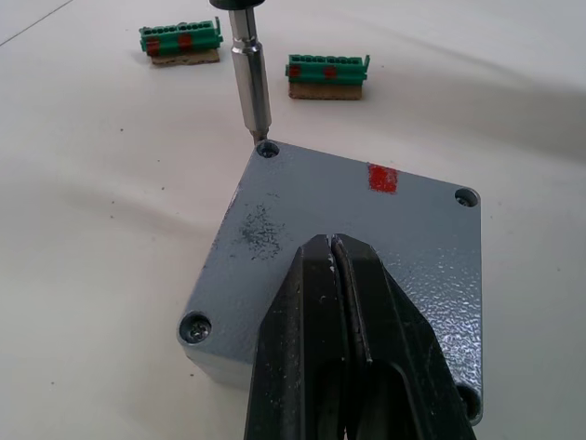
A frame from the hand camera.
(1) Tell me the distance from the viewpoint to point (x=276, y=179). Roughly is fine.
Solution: 5 in
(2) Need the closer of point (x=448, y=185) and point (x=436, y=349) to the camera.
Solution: point (x=436, y=349)
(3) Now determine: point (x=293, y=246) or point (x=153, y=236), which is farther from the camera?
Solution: point (x=153, y=236)
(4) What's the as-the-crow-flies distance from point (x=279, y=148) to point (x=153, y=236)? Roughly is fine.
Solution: 3 in
